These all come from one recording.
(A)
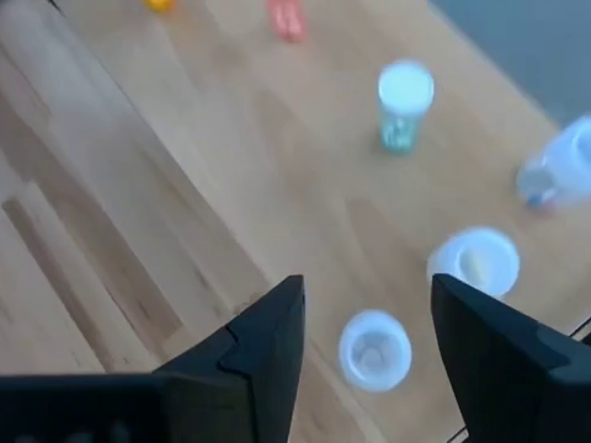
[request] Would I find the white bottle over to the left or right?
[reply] Right.
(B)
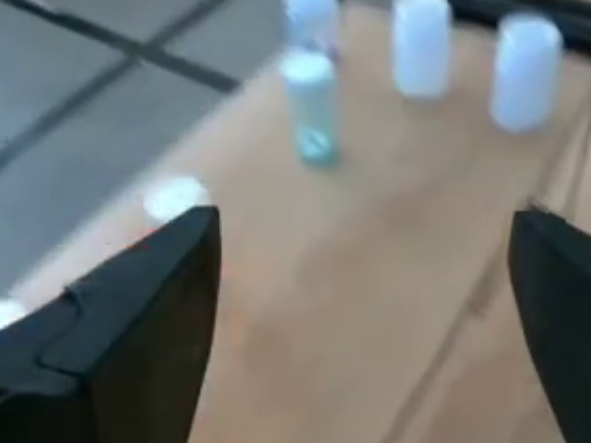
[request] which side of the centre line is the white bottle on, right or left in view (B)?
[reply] Right.
